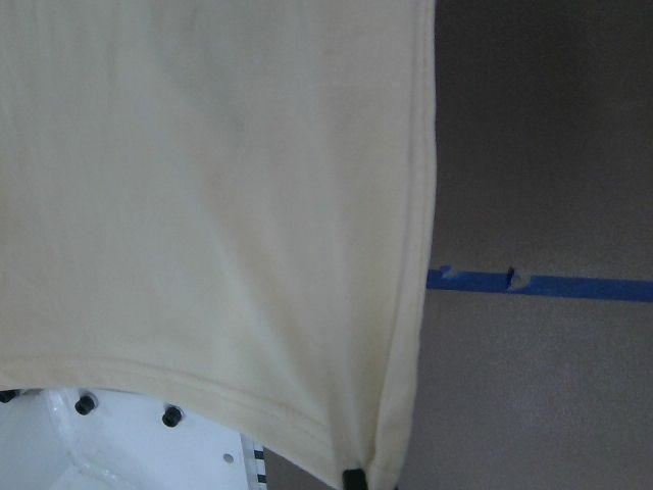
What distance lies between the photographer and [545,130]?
197 mm

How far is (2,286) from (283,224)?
0.207 meters

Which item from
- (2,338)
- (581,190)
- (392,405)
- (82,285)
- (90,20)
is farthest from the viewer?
(2,338)

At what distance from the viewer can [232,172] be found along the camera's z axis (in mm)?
233

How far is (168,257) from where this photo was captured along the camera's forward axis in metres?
0.262

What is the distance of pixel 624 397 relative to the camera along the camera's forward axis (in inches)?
9.16

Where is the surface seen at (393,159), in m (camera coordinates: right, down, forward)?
(0.030, -0.039, 0.217)

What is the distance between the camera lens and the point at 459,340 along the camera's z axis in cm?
24.1

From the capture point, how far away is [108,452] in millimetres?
327

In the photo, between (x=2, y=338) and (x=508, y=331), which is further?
(x=2, y=338)

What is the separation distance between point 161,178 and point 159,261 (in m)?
0.050

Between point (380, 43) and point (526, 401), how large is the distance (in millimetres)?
193

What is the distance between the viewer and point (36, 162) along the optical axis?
0.859 feet

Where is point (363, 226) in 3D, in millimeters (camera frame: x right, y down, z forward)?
(16, -8, 213)

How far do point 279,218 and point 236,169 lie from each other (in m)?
0.033

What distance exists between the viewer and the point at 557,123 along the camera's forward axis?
195mm

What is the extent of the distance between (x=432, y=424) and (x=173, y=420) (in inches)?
6.28

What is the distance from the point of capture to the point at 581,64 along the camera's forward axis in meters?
0.185

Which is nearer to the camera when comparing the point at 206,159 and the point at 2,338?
the point at 206,159

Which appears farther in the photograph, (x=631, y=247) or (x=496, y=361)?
(x=496, y=361)

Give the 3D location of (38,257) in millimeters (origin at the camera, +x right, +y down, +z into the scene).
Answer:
(-180, 9, 292)

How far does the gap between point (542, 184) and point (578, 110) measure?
0.032 metres

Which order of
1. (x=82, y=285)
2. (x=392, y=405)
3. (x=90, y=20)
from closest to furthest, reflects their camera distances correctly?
(x=392, y=405) < (x=90, y=20) < (x=82, y=285)
